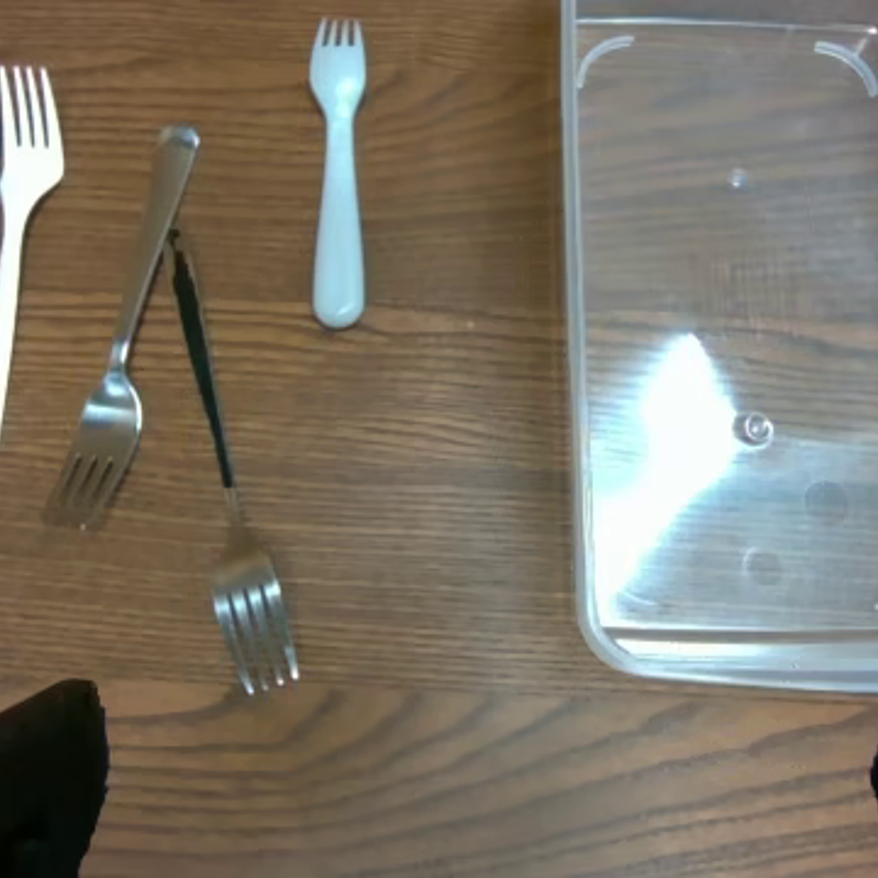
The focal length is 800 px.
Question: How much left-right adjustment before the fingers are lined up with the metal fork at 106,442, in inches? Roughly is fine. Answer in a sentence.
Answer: The side-to-side move that centers the gripper on the metal fork at 106,442 is 6 inches left.

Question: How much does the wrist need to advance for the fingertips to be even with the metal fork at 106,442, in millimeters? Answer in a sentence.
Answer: The forward offset of the metal fork at 106,442 from the gripper's fingertips along the gripper's pointing direction is 220 millimeters.

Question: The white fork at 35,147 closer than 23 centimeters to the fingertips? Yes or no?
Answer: no

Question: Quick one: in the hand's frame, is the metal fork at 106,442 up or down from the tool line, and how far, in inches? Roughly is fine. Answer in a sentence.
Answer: The up/down offset of the metal fork at 106,442 from the tool axis, in the tool frame, is 3 inches down.

